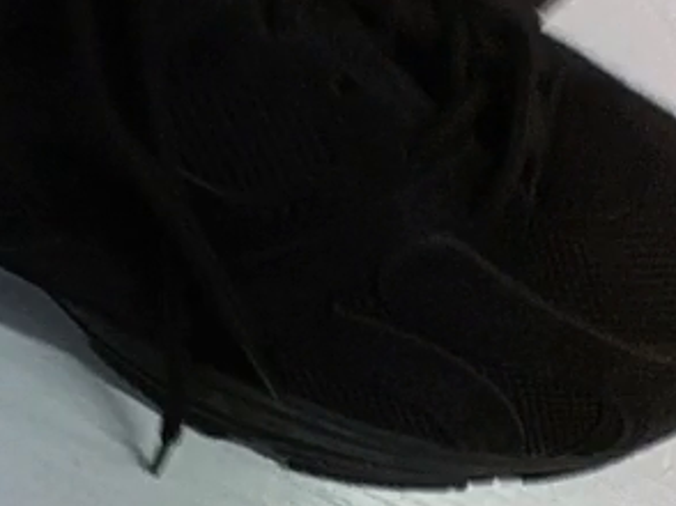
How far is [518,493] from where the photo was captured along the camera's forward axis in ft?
0.595

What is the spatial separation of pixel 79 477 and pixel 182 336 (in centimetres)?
5.4

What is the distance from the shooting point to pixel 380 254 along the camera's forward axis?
12.4 cm

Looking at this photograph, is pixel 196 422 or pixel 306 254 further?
pixel 196 422

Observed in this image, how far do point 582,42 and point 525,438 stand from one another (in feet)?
0.454

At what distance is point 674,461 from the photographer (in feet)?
0.638

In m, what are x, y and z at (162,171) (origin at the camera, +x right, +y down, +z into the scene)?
(-0.026, -0.012, 0.114)

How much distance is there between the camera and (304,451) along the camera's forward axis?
0.161 meters

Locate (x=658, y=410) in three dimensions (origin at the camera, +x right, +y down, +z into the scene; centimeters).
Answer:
(6.3, 2.9, 14.2)

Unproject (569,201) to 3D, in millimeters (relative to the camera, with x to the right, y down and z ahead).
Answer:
(40, -9, 132)

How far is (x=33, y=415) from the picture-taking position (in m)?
0.161

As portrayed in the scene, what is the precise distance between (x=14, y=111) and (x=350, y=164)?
0.169 ft

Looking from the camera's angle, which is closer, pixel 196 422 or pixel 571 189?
pixel 571 189

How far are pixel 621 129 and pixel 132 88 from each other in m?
0.087

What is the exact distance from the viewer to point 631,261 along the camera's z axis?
13.4 centimetres

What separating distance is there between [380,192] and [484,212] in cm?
1.8

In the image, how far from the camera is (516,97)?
4.97 inches

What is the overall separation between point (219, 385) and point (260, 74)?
2.23 inches

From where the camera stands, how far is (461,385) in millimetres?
133

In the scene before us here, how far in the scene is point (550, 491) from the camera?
0.184 metres
